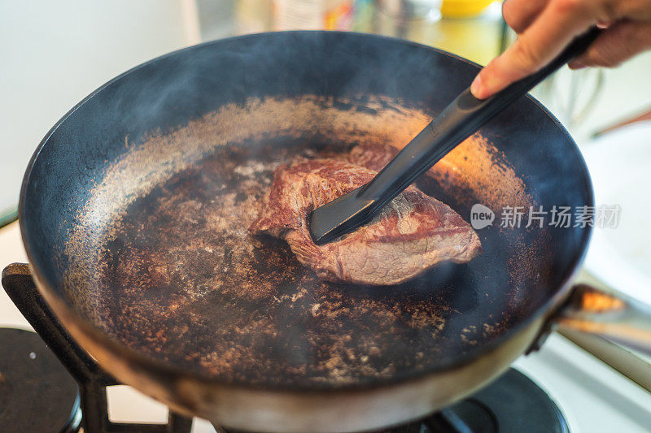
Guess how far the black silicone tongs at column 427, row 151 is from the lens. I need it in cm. Approx. 43.1 cm.
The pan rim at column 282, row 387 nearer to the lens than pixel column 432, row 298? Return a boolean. True
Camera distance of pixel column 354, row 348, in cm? Approx. 42.1 cm.
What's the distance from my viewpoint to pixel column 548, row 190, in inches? Approx. 18.3 in.
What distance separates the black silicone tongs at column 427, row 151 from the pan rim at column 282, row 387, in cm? Approx. 17.6 cm.
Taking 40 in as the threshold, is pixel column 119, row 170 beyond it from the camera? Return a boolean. False
